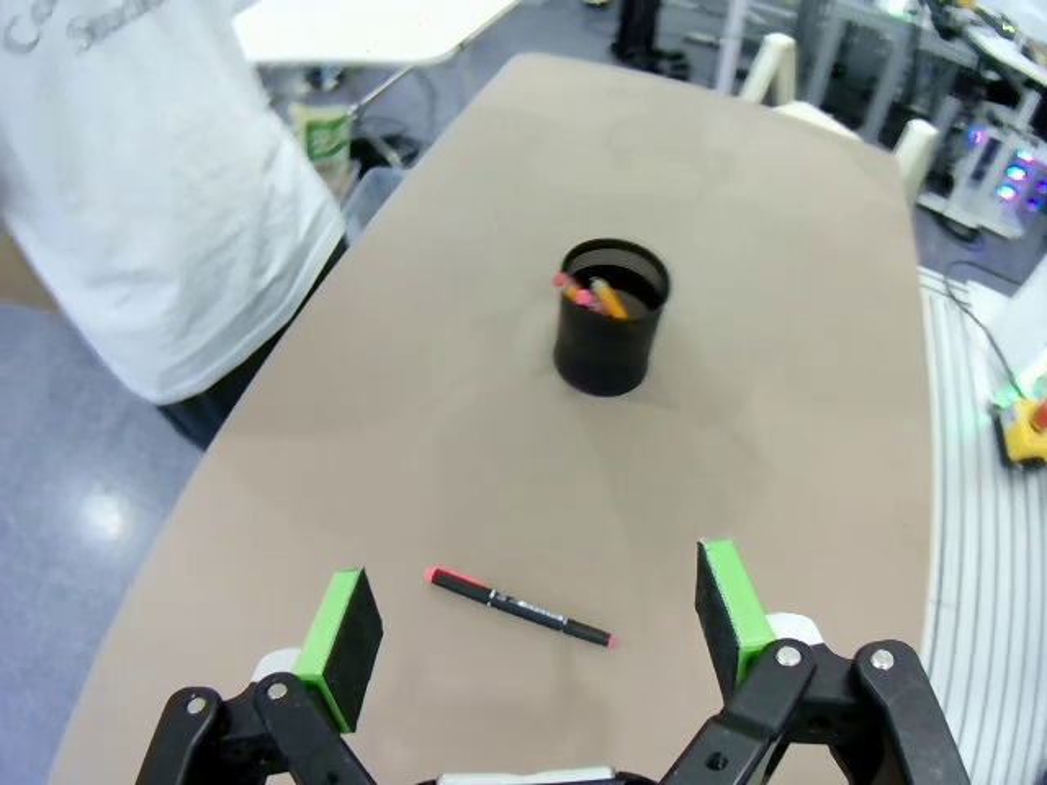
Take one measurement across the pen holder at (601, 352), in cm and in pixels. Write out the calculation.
Physical size ~ 12.3 cm
Edges: (606, 394), (618, 241)
Apparent size = sqrt((618 - 606)**2 + (394 - 241)**2) = 153 px
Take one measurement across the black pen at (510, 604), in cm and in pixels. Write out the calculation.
Physical size ~ 13.6 cm
Edges: (428, 571), (612, 645)
Apparent size = sqrt((612 - 428)**2 + (645 - 571)**2) = 198 px
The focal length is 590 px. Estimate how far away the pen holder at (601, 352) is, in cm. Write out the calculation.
Depth = focal length * physical size / apparent size = 590 * 12.3 / 153 = 47.4 cm
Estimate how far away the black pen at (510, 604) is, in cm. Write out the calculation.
Depth = focal length * physical size / apparent size = 590 * 13.6 / 198 = 40.5 cm
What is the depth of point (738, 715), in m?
0.081
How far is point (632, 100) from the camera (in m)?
0.740
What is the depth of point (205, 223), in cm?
53.2
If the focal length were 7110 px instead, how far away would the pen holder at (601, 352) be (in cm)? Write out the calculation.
Depth = focal length * physical size / apparent size = 7110 * 12.3 / 153 = 571.6 cm
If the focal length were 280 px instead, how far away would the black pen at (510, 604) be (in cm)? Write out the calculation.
Depth = focal length * physical size / apparent size = 280 * 13.6 / 198 = 19.2 cm
